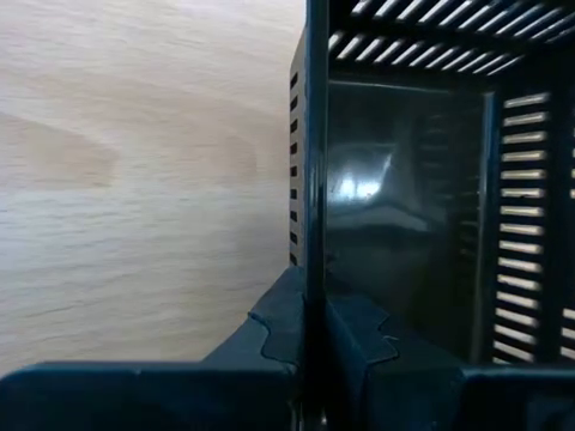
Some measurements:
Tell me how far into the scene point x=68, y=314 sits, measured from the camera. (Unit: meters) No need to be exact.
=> About 0.13 m
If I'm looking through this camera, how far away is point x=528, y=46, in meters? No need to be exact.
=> About 0.16 m
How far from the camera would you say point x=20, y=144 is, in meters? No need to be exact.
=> About 0.13 m
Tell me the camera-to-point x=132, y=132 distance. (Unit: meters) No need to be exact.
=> About 0.15 m
